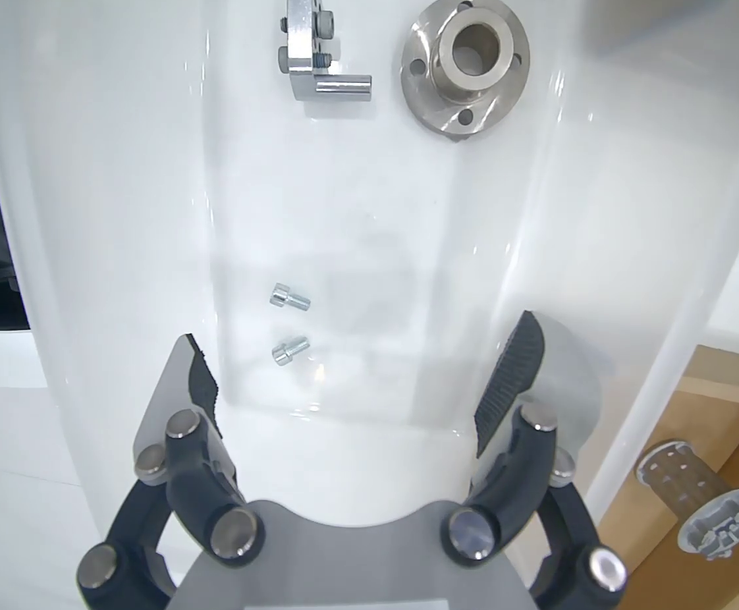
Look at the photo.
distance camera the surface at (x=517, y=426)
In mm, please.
76 mm.
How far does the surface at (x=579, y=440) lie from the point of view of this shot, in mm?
81 mm.
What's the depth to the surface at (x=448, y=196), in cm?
16.3 cm.
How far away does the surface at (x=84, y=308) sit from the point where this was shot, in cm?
19.9 cm.
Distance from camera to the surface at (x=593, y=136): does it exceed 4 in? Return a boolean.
True
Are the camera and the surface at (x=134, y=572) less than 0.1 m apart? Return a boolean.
True
